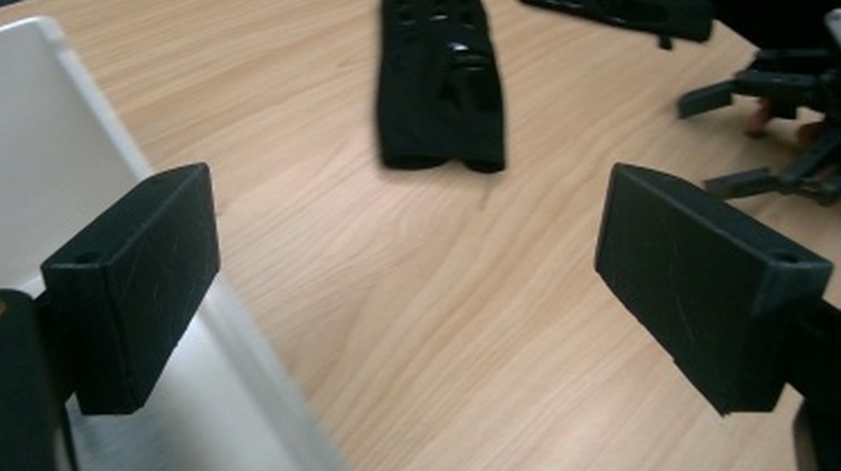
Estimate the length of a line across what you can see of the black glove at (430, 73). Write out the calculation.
Actual size ≈ 9.5 cm
Edge pixels: (379, 73), (497, 73)
Size in pixels = 497 - 379 = 118 px
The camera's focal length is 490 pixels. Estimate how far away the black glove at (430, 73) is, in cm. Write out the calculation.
Distance = focal length * actual size / size in pixels = 490 * 9.5 / 118 = 39.4 cm
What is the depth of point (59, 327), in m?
0.06
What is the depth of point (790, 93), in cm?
35.6
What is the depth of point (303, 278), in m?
0.29
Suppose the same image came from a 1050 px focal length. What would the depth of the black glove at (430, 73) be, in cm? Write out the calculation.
Distance = focal length * actual size / size in pixels = 1050 * 9.5 / 118 = 84.5 cm
